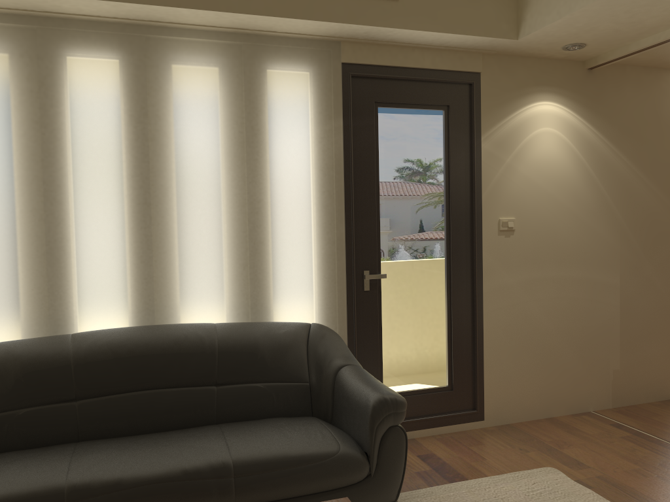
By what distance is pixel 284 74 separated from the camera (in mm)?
3515

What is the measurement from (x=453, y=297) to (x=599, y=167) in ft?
4.99

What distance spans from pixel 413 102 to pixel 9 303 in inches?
106

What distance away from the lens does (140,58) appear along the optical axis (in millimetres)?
3252

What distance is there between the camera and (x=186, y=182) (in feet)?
11.0

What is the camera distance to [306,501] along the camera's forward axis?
257 centimetres

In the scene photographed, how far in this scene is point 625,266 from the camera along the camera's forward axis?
4.43 meters

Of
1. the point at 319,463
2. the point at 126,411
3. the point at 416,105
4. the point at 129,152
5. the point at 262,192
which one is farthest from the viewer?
the point at 416,105

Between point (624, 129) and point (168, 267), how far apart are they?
3.46 meters

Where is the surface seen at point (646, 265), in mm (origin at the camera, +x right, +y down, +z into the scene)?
(2414, 109, 4493)

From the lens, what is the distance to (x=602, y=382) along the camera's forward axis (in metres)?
4.40

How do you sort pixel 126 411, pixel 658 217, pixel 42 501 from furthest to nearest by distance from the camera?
pixel 658 217 > pixel 126 411 > pixel 42 501

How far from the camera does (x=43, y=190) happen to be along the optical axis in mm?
3119

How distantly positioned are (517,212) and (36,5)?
319 cm

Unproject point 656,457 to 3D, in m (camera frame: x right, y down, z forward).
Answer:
(1.94, 1.25, 3.51)

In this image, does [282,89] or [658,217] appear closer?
[282,89]

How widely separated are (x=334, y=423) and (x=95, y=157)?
1951 millimetres

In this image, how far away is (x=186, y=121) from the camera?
3.34 metres

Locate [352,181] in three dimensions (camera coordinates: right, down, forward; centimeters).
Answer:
(11, -44, 370)

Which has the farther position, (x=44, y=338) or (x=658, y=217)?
(x=658, y=217)

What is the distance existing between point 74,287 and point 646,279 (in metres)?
4.06

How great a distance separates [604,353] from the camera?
439cm

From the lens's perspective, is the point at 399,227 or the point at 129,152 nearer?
the point at 129,152
